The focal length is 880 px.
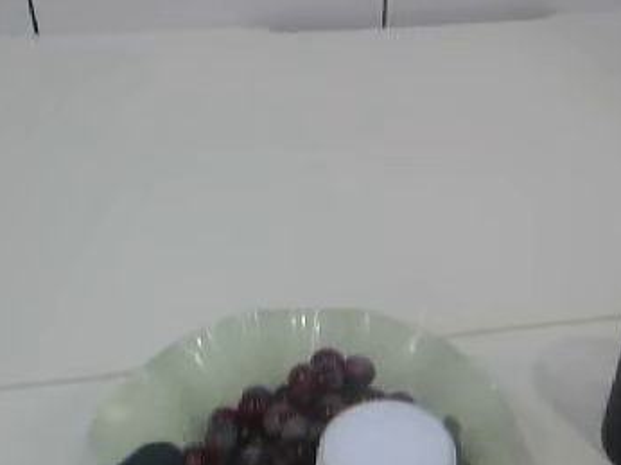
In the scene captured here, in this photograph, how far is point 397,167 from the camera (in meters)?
0.78

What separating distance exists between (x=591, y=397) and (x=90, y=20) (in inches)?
28.75

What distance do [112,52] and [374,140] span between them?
1.116ft

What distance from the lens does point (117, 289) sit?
644 millimetres

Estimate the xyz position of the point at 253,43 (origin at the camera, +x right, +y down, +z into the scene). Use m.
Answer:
(-0.063, -0.213, 1.020)

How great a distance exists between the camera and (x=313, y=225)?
0.71 meters

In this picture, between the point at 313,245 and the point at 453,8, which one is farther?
the point at 453,8

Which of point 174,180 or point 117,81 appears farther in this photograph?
point 117,81

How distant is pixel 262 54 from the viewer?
3.267ft

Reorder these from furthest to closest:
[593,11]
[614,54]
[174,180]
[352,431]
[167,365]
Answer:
[593,11] → [614,54] → [174,180] → [167,365] → [352,431]

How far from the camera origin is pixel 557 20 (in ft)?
3.54

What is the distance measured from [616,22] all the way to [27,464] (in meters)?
0.86

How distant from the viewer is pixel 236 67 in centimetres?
96.9

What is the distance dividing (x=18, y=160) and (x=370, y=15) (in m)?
0.46

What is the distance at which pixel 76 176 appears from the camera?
779 mm

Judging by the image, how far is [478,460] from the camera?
1.432 ft

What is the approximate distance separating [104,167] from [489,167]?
33.7 centimetres

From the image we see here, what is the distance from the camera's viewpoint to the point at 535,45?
3.319ft

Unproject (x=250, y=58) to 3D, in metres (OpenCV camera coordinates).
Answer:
(-0.065, -0.190, 0.987)

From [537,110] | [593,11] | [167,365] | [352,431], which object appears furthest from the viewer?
[593,11]

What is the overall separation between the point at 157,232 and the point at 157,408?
0.795 ft

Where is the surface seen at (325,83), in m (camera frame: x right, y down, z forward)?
(0.017, -0.156, 0.933)

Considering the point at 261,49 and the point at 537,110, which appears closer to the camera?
the point at 537,110
